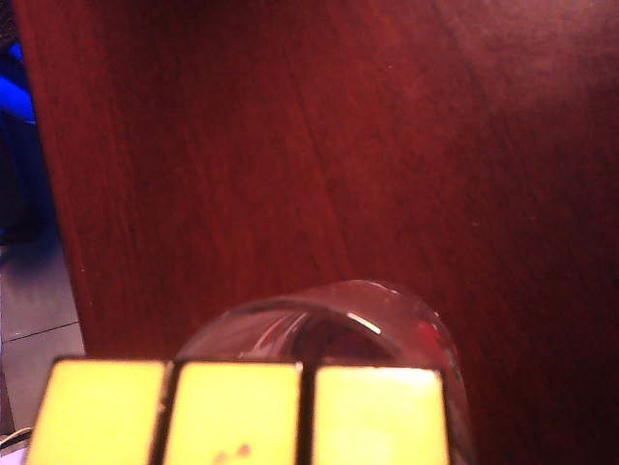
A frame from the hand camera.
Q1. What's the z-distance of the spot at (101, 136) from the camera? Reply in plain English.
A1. That's 8.9 inches.

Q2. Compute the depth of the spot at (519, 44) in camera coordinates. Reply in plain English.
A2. Depth: 6.7 inches.

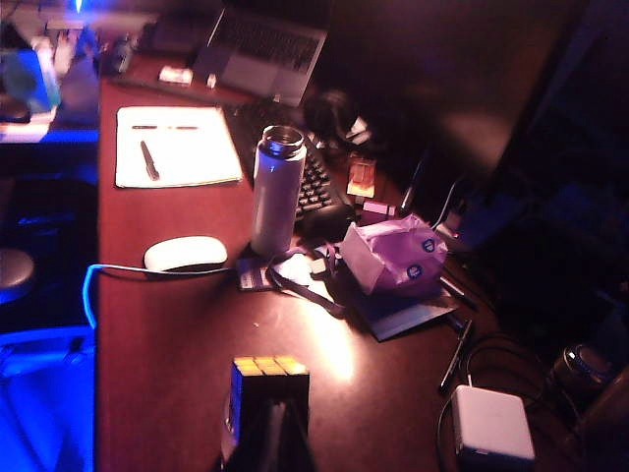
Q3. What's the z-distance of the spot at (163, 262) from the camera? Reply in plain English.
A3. That's 25.1 inches.

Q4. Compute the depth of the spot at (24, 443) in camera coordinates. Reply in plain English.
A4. Depth: 40.4 inches.

